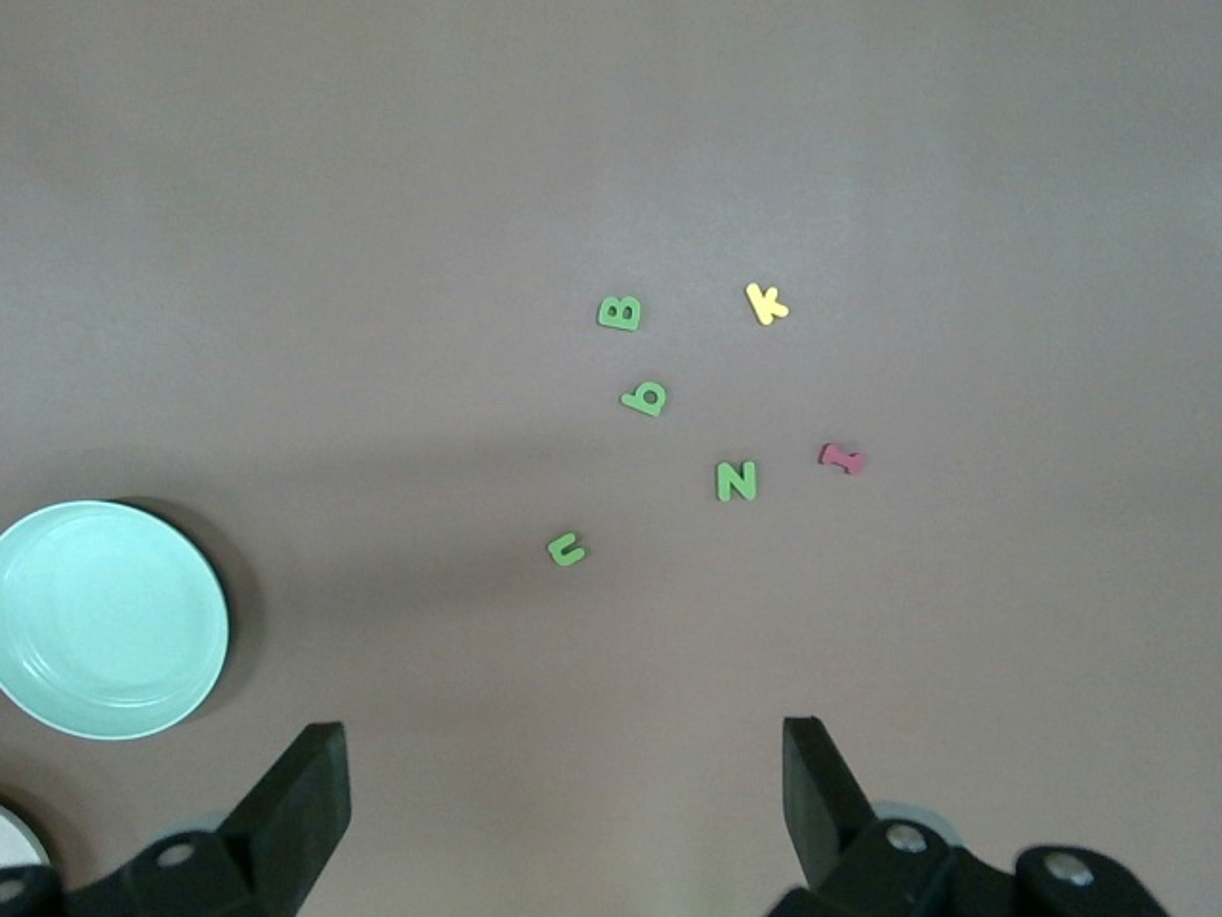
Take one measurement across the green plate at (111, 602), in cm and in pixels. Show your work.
Actual size ~ 19.2 cm
Edges: (114, 505), (114, 738)
Apparent size = 738 - 505 = 233 px
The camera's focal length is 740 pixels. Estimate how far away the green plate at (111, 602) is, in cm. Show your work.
Depth = focal length * actual size / apparent size = 740 * 19.2 / 233 = 61.0 cm
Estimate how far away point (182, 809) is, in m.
0.633
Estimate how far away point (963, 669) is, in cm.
62.4
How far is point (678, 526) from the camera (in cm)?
60.0
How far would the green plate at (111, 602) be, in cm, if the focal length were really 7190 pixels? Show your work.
Depth = focal length * actual size / apparent size = 7190 * 19.2 / 233 = 592.5 cm
